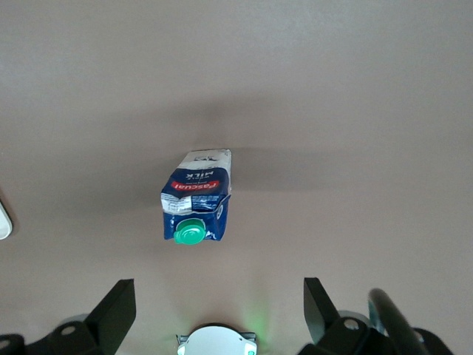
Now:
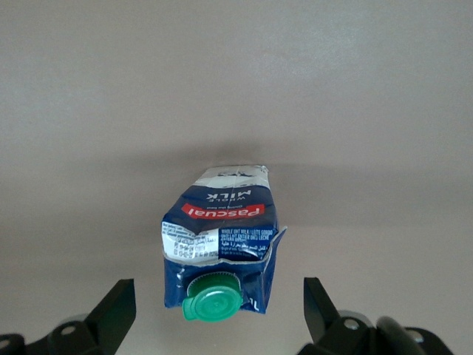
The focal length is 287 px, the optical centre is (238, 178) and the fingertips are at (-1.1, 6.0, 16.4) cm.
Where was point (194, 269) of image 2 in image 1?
[179, 217]
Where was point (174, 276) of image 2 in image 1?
[168, 221]
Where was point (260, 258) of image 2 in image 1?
[213, 210]
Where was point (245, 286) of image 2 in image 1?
[207, 225]
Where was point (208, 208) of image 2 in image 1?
[187, 184]
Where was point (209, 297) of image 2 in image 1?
[188, 231]
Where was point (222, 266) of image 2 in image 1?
[194, 215]
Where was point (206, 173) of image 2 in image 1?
[187, 157]
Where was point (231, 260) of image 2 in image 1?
[198, 211]
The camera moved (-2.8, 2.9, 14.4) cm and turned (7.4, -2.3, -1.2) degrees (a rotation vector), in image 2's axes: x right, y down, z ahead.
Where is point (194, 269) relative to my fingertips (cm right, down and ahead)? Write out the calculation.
Match in image 1: (179, 217)
Lens distortion: small
Corrected for the turn = (179, 217) rotated by (-7.4, 2.3, 1.2) degrees = (188, 254)
Parallax in y = 254 - 269 = -15 px
Pixels from centre = 254 - 178 = 76 px
Depth = (focal length * move down - pixels from centre * move ahead) / parallax = (287 * 2.9 - 76 * 14.4) / (-15) = (832.3 - 1094.4) / (-15) = -262.1 / (-15) = 17.5 cm
Right of the camera = (x - centre x) * depth / focal length = (194 - 238) * 17.5 / 287 = -2.7 cm
Down from the camera = (y - centre y) * depth / focal length = (269 - 178) * 17.5 / 287 = 5.5 cm
From the fingertips = (right, down, depth) - fingertips = (-2.7, 5.5, 17.5) - (-1.1, 6.0, 16.4) = (-1.6, -0.5, 1.1) cm
Between the fingers? maybe
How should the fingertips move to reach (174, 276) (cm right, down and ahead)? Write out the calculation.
Match in image 1: (168, 221)
Lens distortion: small
Corrected for the turn = (168, 221) rotated by (-7.4, 2.3, 1.2) degrees = (177, 258)
Parallax in y = 258 - 276 = -18 px
Pixels from centre = 258 - 178 = 80 px
Depth = (focal length * move down - pixels from centre * move ahead) / parallax = (287 * 2.9 - 80 * 14.4) / (-18) = (832.3 - 1152) / (-18) = -319.7 / (-18) = 17.8 cm
Right of the camera = (x - centre x) * depth / focal length = (174 - 238) * 17.8 / 287 = -4.0 cm
Down from the camera = (y - centre y) * depth / focal length = (276 - 178) * 17.8 / 287 = 6.1 cm
From the fingertips = (right, down, depth) - fingertips = (-4.0, 6.1, 17.8) - (-1.1, 6.0, 16.4) = (-2.9, 0.1, 1.4) cm
Between the fingers? maybe
